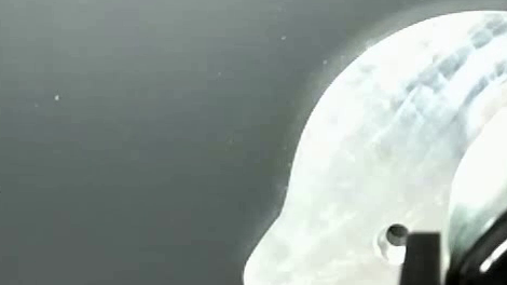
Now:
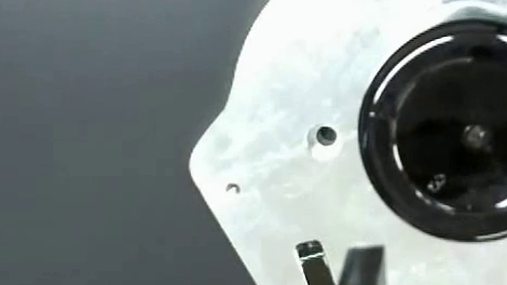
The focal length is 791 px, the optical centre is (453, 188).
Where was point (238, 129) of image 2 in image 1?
[298, 235]
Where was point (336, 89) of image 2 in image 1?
[408, 183]
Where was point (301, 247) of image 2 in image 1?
out of view
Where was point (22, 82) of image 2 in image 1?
[46, 196]
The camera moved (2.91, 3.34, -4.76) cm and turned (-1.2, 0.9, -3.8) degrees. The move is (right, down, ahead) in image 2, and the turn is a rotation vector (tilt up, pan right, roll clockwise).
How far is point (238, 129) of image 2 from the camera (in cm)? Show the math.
In image 1: (298, 235)
Lens distortion: small
Without the rotation = (298, 235) rotated by (1.2, -0.9, 3.8) degrees = (283, 208)
Shift in y = 208 - 129 = 79 px
Pixels from centre = 208 - 188 = 20 px
Depth = (focal length × move down - pixels from centre × move ahead) / shift = (791 × 3.34 - 20 × (-4.76)) / 79 = (2641.94 - (-95.2)) / 79 = 2737.14 / 79 = 34.6 cm
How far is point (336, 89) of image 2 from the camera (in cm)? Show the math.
In image 1: (408, 183)
Lens distortion: small
Without the rotation = (408, 183) rotated by (1.2, -0.9, 3.8) degrees = (396, 163)
Shift in y = 163 - 89 = 74 px
Pixels from centre = 163 - 188 = -25 px
Depth = (focal length × move down - pixels from centre × move ahead) / shift = (791 × 3.34 - (-25) × (-4.76)) / 74 = (2641.94 - 119) / 74 = 2522.94 / 74 = 34.1 cm
